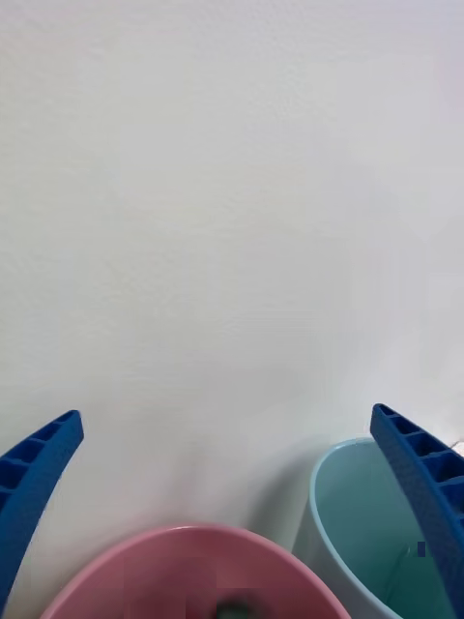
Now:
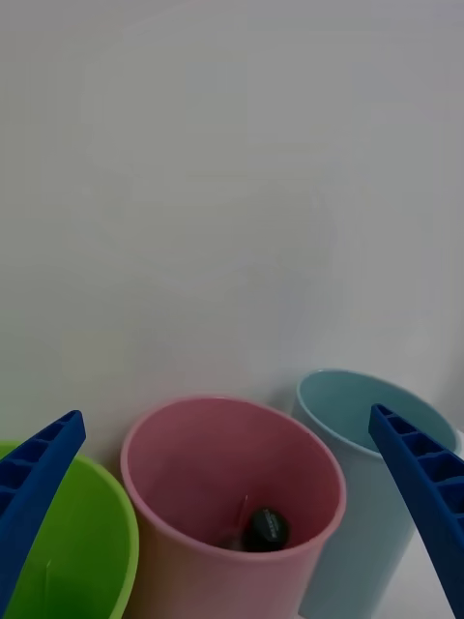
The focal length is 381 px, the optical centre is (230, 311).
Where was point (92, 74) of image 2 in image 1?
out of view
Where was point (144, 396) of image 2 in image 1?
[68, 539]
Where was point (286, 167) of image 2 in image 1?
[287, 164]
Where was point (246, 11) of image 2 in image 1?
out of view
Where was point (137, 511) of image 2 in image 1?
out of view
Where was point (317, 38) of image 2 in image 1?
out of view
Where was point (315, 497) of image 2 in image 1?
out of view
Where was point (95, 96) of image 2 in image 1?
out of view
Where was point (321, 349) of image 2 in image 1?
[342, 408]
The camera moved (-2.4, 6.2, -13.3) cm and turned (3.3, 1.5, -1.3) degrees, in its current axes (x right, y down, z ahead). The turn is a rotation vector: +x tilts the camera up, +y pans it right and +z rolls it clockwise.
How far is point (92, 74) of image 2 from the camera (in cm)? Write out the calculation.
Match in image 1: out of view, so can't triangulate
Depth ≈ 22.1 cm
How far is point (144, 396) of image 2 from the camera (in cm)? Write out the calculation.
Match in image 1: (68, 539)
Lens distortion: small
Without the rotation = (68, 539) rotated by (-3.3, -1.5, 1.3) degrees = (44, 569)
Parallax in y = 569 - 396 = 173 px
Pixels from centre = 569 - 311 = 258 px
Depth = (focal length × move down - pixels from centre × move ahead) / parallax = (381 × 6.2 - 258 × (-13.3)) / 173 = (2362.2 - (-3431.4)) / 173 = 5793.6 / 173 = 33.5 cm
